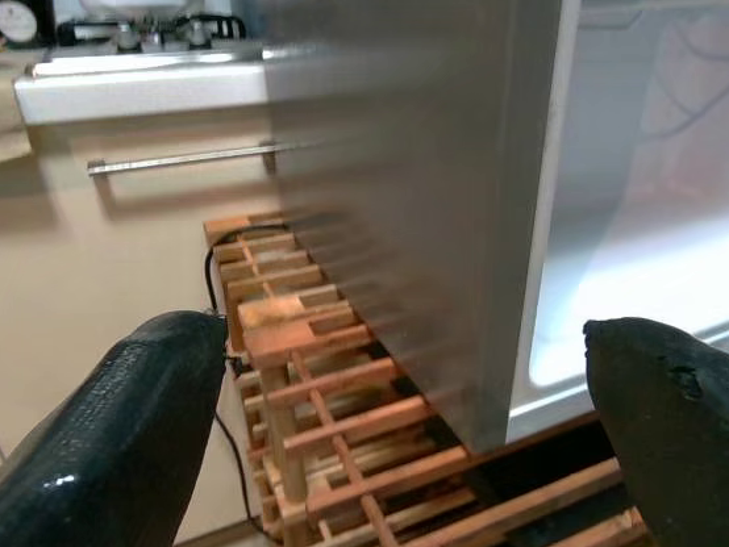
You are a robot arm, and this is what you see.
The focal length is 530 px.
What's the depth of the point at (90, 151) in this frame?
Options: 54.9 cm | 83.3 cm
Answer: 54.9 cm
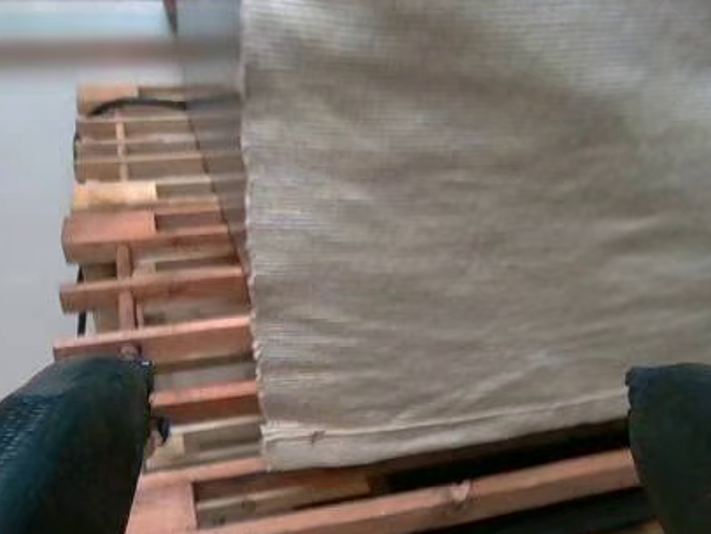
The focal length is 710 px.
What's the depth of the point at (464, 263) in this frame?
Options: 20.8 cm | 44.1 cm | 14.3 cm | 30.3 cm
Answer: 20.8 cm
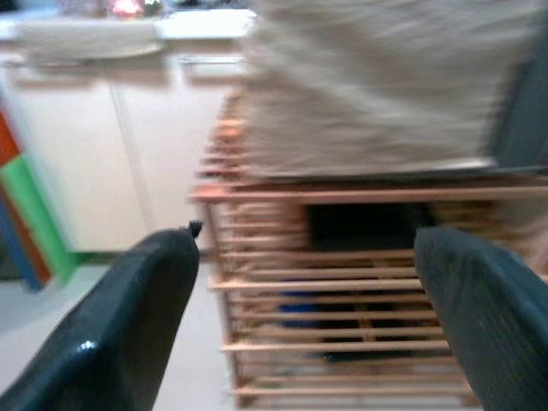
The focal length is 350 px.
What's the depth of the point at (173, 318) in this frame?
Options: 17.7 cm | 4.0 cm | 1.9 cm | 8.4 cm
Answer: 8.4 cm
